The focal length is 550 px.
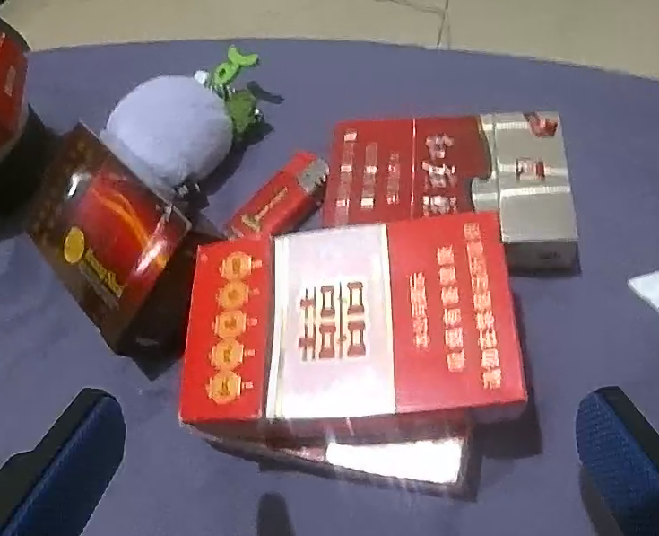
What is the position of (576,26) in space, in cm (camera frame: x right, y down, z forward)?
(56.6, -54.4, 109.5)

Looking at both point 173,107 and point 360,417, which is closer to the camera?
point 360,417

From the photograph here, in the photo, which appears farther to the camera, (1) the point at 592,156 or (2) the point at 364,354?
(1) the point at 592,156

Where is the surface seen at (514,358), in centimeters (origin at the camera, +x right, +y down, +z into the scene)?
(4.9, 2.4, 14.0)

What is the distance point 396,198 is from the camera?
0.203 meters

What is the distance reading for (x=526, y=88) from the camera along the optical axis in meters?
0.253

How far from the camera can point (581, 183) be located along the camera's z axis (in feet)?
0.709

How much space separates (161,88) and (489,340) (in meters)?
0.195

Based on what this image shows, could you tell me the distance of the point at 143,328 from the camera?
0.202 metres

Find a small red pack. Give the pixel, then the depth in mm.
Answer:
(274,194), 237 mm

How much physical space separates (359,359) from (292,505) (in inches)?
2.65

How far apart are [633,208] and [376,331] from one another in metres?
0.130

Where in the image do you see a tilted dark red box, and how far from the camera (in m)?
[109, 238], 0.208 m

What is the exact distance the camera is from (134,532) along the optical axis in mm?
182

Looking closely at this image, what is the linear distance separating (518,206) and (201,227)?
11.6cm

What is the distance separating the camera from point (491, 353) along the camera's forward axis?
0.468ft

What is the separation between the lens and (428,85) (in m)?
0.267

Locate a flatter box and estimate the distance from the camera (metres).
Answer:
[378,454], 0.160 metres

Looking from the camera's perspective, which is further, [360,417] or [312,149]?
[312,149]

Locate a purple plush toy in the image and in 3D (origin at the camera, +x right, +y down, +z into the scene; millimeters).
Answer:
(168, 126), at (-74, -64, 241)

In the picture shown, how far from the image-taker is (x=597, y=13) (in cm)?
111.8
